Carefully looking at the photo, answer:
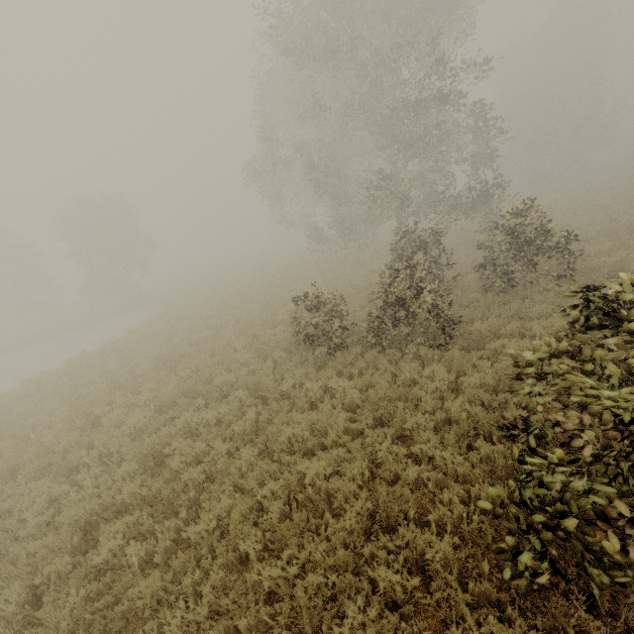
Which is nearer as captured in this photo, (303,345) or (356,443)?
(356,443)

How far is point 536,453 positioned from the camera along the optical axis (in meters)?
3.20

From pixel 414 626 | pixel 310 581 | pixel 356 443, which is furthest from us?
pixel 356 443

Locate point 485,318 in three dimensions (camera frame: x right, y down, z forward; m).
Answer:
(5.20, 0.05, 9.76)

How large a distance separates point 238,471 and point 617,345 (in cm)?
617

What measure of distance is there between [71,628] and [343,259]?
80.1 feet

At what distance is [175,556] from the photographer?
5.41 meters

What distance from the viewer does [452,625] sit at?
343 centimetres

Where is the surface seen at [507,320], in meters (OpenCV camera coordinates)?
(5.47, 0.10, 9.09)

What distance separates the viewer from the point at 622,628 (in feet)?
10.8

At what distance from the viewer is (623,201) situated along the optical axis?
64.5 feet

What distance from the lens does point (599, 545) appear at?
3.07 metres

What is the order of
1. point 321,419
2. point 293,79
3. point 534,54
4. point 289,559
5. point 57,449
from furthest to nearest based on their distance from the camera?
point 534,54, point 293,79, point 57,449, point 321,419, point 289,559

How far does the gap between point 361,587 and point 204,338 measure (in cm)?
1292

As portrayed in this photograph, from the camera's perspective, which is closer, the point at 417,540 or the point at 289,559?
the point at 417,540

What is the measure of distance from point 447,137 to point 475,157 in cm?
208

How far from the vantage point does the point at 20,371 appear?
67.6 ft

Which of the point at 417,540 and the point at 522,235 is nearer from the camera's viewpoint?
the point at 417,540

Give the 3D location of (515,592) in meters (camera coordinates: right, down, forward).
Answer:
(2.39, 3.32, 3.82)

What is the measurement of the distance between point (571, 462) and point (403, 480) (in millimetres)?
2752

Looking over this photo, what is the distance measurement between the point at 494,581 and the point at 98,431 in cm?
1034

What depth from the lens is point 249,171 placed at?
85.3ft
